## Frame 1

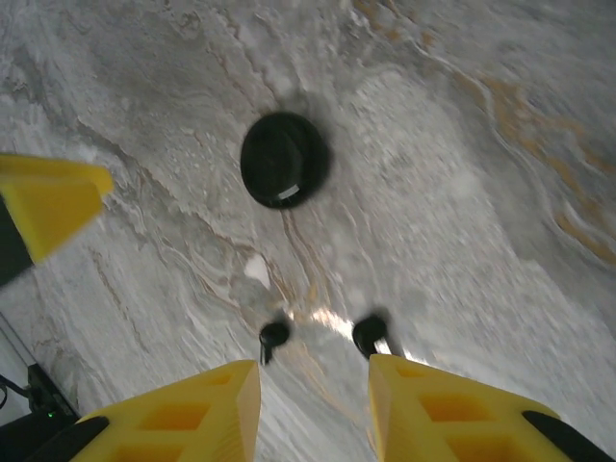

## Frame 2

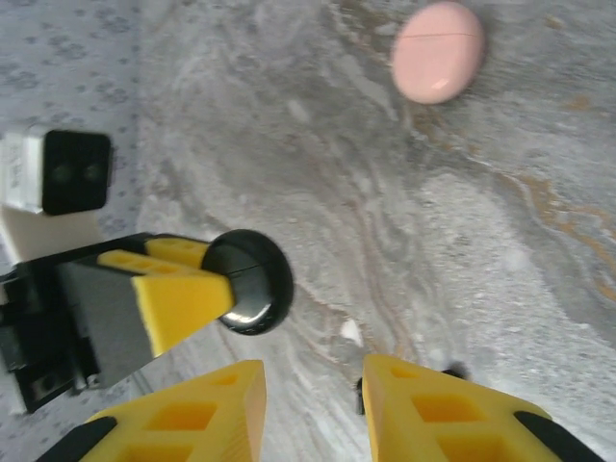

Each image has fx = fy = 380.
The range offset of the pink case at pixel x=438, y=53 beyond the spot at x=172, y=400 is 116 mm.
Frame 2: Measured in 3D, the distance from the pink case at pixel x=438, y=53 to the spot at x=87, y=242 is 215 mm.
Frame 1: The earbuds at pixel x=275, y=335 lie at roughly 213 mm from the camera.
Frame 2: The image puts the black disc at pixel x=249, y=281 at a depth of 171 mm.
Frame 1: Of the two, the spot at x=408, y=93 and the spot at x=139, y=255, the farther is the spot at x=139, y=255.
